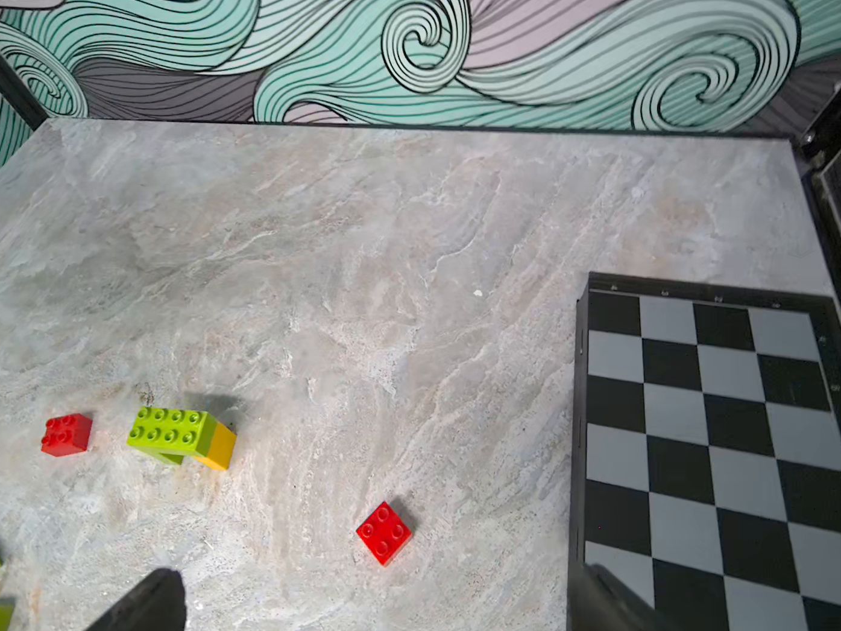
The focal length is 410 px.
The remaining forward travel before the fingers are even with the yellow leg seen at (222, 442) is 22.6 cm.
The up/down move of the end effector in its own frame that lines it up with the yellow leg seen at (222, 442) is 13.6 cm down.
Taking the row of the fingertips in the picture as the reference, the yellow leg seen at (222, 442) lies above it.
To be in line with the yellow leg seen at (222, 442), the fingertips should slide 13.2 cm left.
